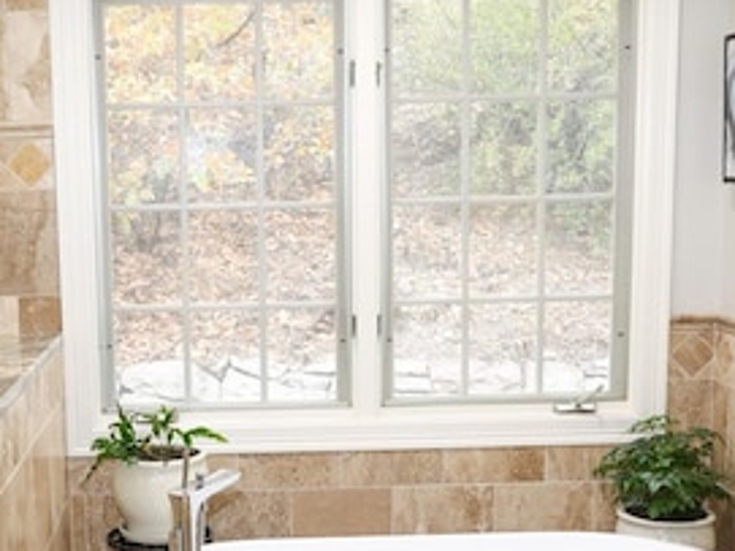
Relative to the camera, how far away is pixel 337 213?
3.63 meters

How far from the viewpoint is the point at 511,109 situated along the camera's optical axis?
145 inches

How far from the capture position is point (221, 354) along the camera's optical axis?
3626 millimetres

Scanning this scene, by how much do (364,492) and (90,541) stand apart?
0.86 metres

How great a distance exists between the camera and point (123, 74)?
3512mm

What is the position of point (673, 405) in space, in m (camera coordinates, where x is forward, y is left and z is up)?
(3.71, -0.93, -0.41)

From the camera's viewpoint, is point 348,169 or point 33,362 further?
point 348,169

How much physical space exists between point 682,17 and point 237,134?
52.9 inches

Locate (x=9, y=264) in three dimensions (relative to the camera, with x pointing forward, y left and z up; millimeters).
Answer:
(3410, 1071, 36)

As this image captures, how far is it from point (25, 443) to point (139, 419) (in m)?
0.76

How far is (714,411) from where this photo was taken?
12.1 feet

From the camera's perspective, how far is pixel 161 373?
3606 mm

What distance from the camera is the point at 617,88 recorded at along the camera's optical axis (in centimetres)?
372

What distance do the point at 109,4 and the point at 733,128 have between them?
184 cm

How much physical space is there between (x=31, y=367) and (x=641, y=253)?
6.17ft

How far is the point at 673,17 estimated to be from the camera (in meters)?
3.62

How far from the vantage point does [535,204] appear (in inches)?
146

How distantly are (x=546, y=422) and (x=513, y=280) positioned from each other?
0.45 metres

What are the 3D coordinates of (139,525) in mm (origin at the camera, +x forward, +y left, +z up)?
(3264, 653, -717)

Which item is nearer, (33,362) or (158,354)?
(33,362)

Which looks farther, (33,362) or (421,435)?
(421,435)
